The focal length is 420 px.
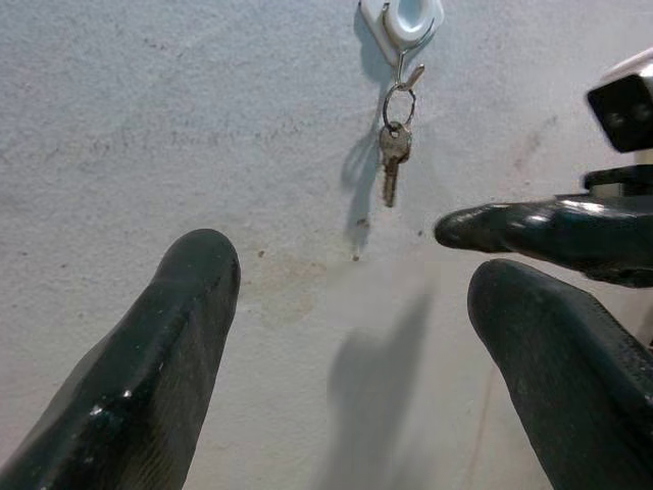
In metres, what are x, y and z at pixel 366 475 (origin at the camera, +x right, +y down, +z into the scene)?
(0.041, 0.218, 0.387)

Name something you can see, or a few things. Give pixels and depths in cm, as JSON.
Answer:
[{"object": "key", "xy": [390, 153], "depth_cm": 25.2}]

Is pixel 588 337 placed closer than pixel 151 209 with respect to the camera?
Yes

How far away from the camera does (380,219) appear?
270 mm

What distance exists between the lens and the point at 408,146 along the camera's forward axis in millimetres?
256

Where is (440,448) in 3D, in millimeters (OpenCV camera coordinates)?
(124, 217, 434)

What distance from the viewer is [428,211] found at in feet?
0.94

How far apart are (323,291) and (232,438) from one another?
4.85 inches

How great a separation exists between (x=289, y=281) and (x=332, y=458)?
0.617ft

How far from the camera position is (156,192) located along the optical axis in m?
0.20

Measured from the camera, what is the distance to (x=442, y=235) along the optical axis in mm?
169

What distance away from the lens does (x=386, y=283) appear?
0.30 m

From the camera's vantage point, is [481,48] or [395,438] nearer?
[481,48]

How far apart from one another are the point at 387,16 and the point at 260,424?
0.897 feet

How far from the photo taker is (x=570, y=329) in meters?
0.07

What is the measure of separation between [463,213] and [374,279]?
0.13 metres

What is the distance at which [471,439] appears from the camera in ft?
1.50

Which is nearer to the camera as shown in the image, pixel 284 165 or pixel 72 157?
pixel 72 157
